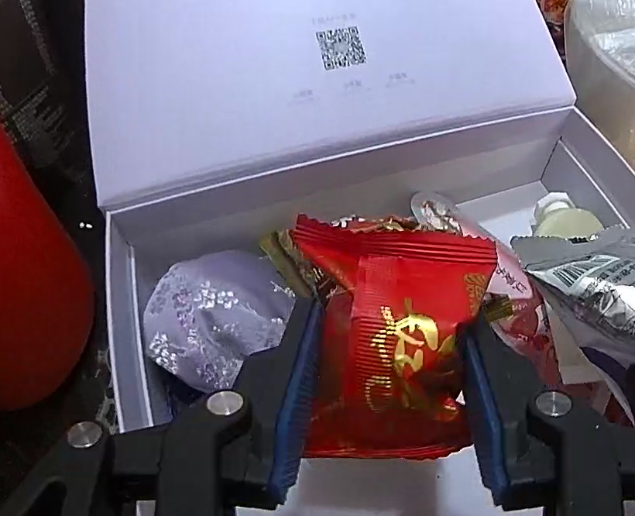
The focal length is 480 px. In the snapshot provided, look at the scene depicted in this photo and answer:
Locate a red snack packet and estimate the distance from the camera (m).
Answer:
[398,340], 0.095 m

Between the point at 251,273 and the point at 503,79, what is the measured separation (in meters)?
0.141

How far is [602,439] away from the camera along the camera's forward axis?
2.58 inches

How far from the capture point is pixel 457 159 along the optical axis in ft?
0.683

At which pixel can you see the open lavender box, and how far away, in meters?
(123, 286), 0.170 meters

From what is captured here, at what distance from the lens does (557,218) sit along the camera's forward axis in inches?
7.77

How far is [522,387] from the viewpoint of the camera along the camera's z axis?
0.085 meters

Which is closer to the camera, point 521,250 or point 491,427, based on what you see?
point 491,427

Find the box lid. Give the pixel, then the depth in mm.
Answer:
(309,15), 188 mm

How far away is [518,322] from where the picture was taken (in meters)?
0.170

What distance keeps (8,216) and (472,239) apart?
0.156m

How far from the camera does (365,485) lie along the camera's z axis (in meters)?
0.170

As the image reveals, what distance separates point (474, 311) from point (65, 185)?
0.239 metres

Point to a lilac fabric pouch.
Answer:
(208, 325)

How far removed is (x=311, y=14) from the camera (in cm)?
18.8

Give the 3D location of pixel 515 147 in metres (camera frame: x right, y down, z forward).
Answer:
(0.096, -0.053, 0.213)

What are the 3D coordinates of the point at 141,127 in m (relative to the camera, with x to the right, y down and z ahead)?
(-0.073, -0.050, 0.178)

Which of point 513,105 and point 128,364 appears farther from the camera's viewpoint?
point 513,105

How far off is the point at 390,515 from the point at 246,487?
11.4 centimetres

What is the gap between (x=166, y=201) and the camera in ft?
0.588

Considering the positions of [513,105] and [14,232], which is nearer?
[14,232]
